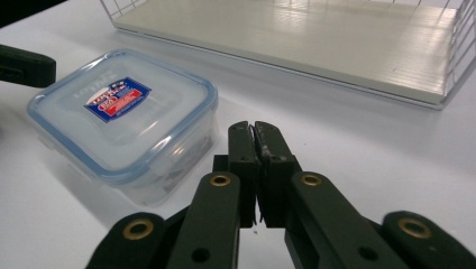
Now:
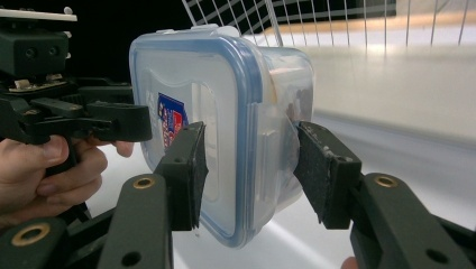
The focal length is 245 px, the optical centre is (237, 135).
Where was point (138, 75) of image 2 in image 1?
moved
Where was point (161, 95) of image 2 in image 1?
moved
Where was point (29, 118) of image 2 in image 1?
out of view
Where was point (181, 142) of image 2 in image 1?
on the gripper
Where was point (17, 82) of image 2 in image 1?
out of view
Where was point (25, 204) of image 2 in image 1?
out of view
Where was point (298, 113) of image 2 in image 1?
moved
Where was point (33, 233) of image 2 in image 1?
on the gripper
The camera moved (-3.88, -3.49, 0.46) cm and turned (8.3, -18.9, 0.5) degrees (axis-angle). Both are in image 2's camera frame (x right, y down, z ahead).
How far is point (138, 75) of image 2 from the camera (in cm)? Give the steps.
Match in image 1: it moved, so can't triangulate
Estimated depth ≈ 17.3 cm
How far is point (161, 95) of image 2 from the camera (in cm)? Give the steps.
Match in image 1: it moved, so can't triangulate
Estimated depth ≈ 15.2 cm
